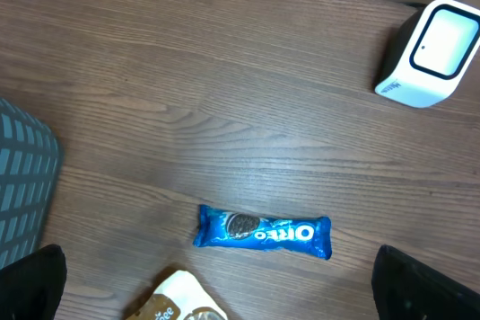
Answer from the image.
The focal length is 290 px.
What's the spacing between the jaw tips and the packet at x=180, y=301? About 13.6in
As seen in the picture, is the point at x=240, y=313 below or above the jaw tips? Below
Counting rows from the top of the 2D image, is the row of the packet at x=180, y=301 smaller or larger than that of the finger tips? Larger
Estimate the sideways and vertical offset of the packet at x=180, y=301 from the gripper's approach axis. Left by 1.8in and down by 10.9in
